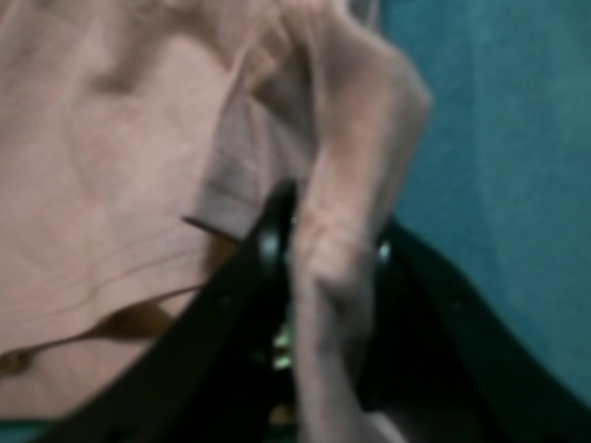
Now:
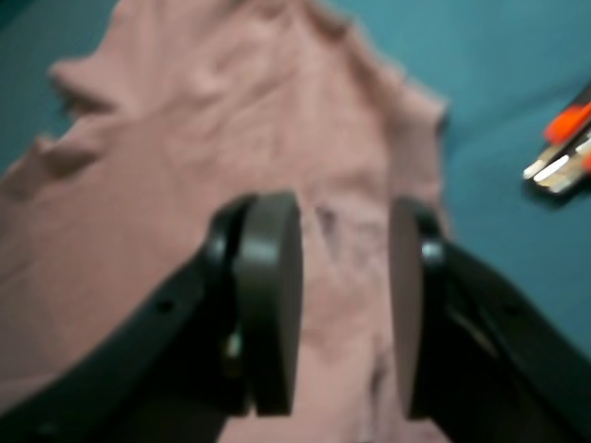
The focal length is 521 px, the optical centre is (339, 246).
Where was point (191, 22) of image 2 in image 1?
out of view
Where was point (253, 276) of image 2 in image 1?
moved
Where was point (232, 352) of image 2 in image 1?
on the gripper
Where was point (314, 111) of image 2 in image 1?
out of view
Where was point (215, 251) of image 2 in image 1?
on the gripper
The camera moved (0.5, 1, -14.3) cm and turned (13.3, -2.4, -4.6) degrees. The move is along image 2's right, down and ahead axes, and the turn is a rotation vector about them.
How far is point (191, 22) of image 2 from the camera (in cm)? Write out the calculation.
Match in image 1: out of view, so can't triangulate
Depth ≈ 37.1 cm
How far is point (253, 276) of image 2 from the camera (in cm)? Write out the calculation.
Match in image 1: it moved, so can't triangulate
Depth ≈ 8.5 cm
